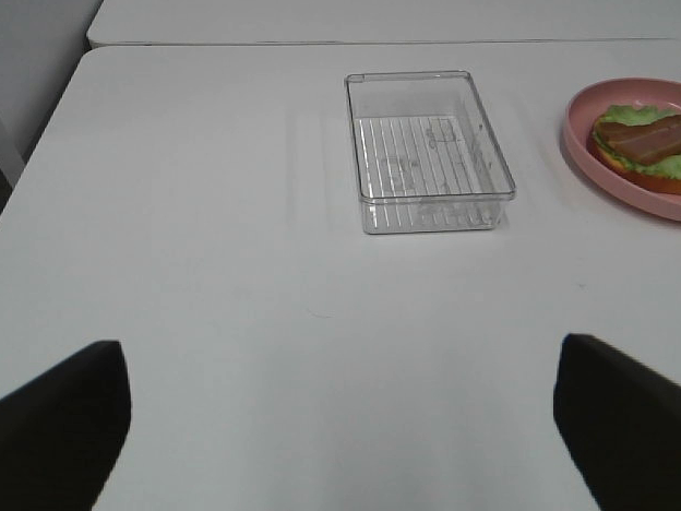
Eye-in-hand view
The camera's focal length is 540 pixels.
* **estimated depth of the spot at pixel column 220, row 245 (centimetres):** 46.9
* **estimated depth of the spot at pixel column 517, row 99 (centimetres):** 61.4
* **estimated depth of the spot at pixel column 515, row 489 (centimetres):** 34.2
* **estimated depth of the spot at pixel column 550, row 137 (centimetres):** 57.2
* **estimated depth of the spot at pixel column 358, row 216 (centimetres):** 49.4
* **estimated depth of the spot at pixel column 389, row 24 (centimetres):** 71.9
